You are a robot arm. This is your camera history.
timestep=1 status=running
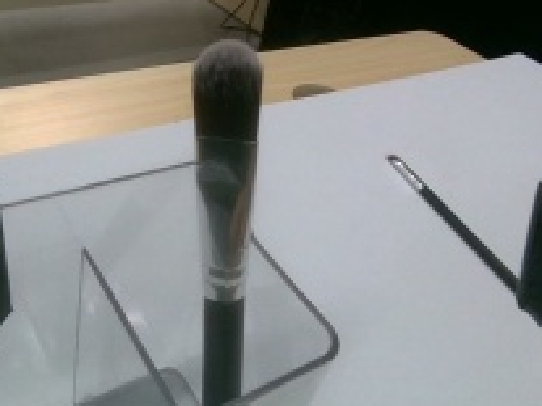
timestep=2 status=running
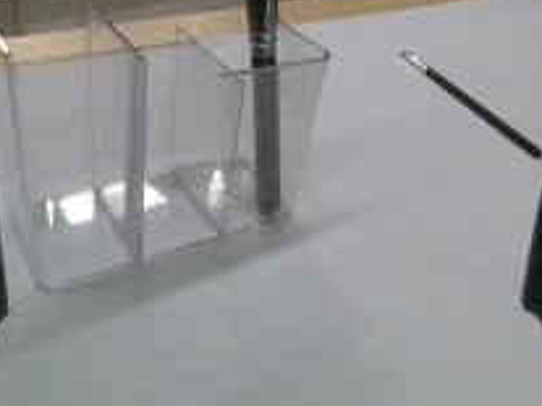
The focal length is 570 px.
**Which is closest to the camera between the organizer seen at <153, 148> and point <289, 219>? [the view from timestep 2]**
The organizer seen at <153, 148>

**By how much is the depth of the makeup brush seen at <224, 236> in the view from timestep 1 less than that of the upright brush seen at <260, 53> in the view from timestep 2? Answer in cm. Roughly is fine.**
10 cm

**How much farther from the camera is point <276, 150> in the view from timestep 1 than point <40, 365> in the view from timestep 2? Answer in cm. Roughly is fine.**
16 cm

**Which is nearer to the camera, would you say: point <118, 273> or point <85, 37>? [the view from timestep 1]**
Point <118, 273>

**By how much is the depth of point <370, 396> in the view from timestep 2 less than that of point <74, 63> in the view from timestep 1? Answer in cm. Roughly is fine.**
144 cm

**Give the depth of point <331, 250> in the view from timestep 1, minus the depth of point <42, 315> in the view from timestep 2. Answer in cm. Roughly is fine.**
8 cm

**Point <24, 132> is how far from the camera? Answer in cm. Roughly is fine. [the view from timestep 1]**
34 cm

